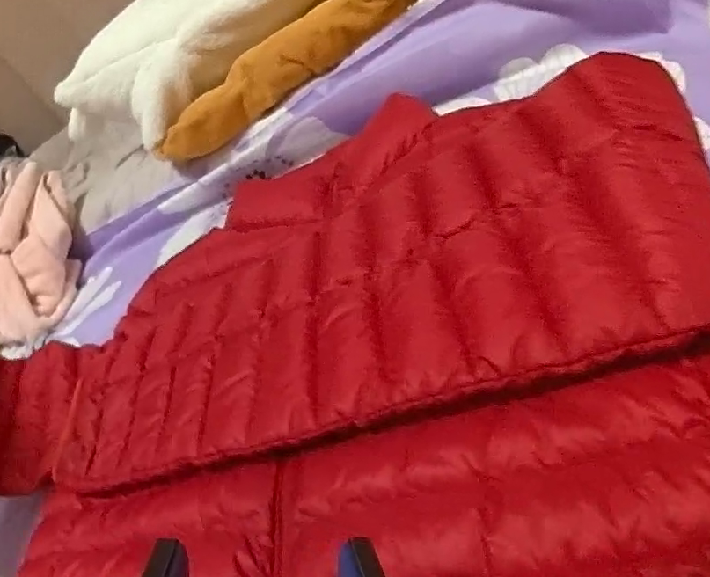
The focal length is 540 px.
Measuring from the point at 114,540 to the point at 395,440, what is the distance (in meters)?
0.160

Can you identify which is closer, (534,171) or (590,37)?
(534,171)

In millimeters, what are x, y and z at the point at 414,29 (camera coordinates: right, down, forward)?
(60, -235, 448)

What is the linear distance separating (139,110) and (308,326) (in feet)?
1.390

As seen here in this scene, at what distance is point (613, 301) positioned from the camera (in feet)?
0.568

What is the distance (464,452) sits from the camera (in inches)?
7.07

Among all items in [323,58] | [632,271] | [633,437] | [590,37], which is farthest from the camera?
[323,58]

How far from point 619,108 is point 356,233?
0.152 m

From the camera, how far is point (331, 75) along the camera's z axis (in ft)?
1.597

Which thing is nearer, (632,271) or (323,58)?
(632,271)

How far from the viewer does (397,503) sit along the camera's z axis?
0.579ft

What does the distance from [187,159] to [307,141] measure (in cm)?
16.0

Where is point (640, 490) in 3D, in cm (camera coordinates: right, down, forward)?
(8.8, 5.4, 13.8)

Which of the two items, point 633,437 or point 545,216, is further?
point 545,216

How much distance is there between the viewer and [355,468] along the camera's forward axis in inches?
7.82

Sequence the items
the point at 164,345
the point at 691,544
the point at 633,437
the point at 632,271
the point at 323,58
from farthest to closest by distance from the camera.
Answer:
the point at 323,58 → the point at 164,345 → the point at 632,271 → the point at 633,437 → the point at 691,544

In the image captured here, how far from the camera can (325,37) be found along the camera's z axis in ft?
1.568

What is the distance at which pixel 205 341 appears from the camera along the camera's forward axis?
0.995ft

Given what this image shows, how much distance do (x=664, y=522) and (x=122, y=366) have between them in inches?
13.06

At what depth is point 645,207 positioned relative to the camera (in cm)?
18.5

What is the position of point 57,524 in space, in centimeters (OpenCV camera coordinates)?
(-18.8, 14.5, 28.2)

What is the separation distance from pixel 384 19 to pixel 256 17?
5.33 inches

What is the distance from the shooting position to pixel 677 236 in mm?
173
